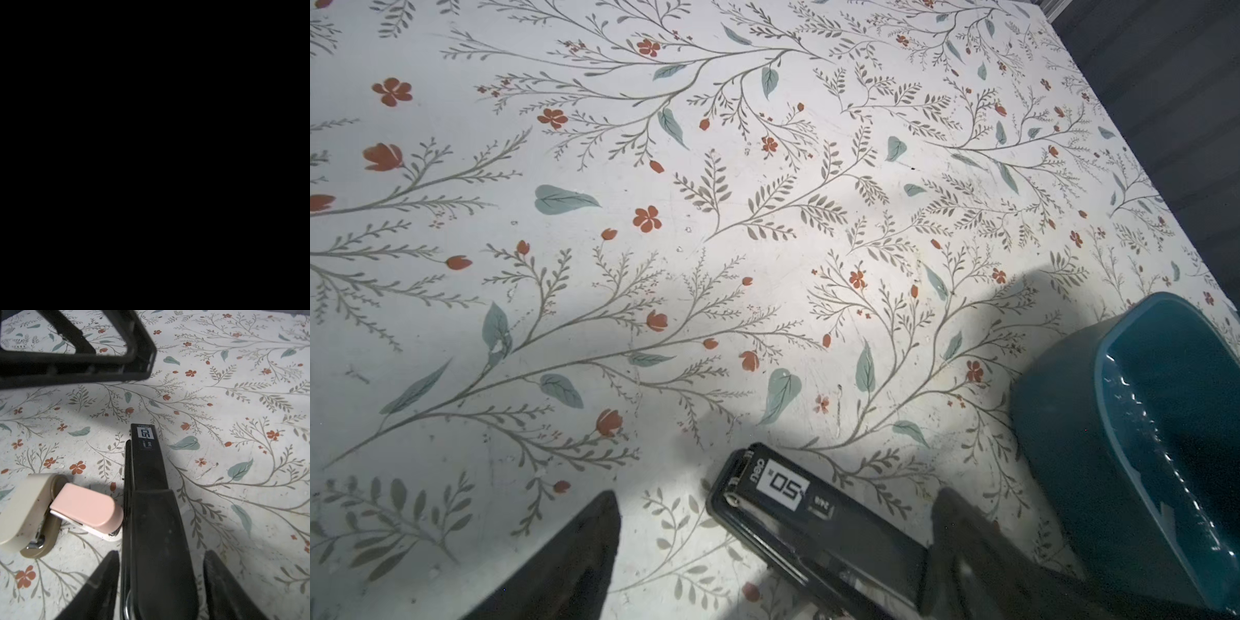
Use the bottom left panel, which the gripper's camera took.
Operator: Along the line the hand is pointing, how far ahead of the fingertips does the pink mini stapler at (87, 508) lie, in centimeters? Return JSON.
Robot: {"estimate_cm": 3.7}
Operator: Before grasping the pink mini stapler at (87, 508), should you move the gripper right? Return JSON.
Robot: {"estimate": false}
